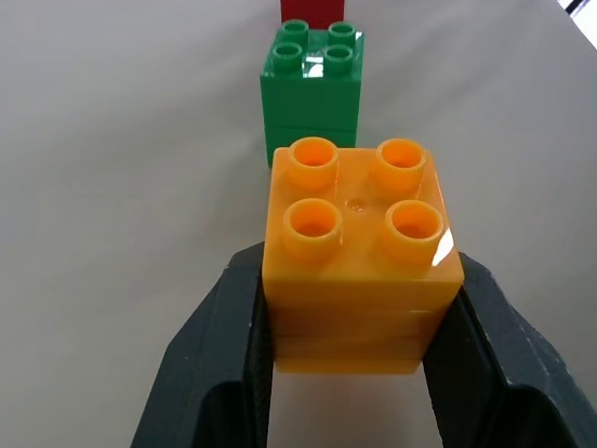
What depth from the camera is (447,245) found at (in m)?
0.073

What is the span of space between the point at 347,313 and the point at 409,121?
0.119 metres

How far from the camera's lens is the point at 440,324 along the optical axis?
0.247 ft

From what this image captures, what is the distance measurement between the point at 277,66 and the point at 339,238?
8.7 cm

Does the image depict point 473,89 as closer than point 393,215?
No

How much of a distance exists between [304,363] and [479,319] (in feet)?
0.119

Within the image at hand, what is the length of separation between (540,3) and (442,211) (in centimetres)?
23.8

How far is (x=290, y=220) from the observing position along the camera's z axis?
7.0cm

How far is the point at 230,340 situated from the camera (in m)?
0.063

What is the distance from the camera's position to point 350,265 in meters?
0.069

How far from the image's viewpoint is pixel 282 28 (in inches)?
5.69

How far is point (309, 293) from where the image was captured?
71 mm

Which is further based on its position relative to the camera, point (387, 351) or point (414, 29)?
point (414, 29)

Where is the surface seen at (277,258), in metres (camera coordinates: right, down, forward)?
(-0.003, 0.006, 0.071)

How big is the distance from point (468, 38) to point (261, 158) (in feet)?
0.446

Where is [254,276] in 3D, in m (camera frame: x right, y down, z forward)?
(-0.008, 0.009, 0.075)

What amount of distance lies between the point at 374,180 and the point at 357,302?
0.082 ft

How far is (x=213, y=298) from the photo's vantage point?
73 mm

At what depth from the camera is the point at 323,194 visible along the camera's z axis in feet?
0.265

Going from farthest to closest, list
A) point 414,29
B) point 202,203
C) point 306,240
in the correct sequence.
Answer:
1. point 414,29
2. point 202,203
3. point 306,240

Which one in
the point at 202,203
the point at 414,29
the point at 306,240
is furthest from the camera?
the point at 414,29

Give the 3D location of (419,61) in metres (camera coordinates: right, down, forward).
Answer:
(0.058, -0.078, 0.202)

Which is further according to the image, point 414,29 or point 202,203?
point 414,29
